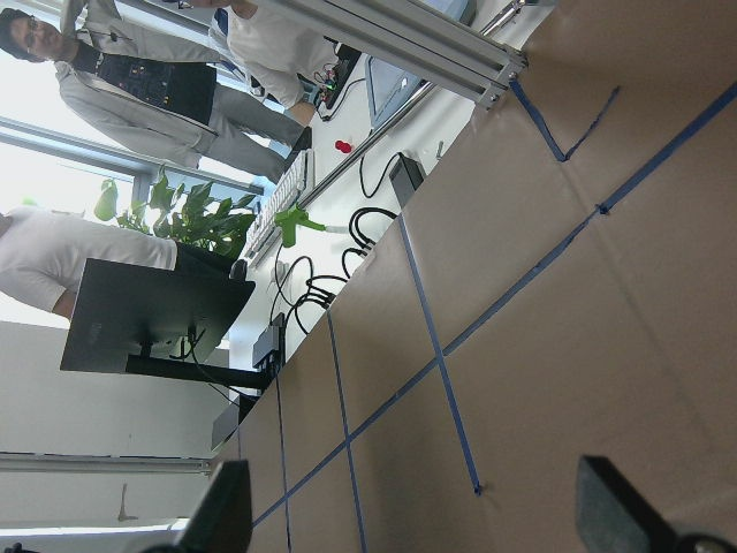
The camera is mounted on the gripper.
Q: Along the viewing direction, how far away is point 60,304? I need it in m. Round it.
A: around 1.68m
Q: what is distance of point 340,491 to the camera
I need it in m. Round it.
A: around 0.78m
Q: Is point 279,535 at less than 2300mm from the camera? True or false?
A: true
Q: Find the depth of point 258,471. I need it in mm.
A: around 1070mm
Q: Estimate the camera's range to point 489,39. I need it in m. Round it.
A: around 0.56m
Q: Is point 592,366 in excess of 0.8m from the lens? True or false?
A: false
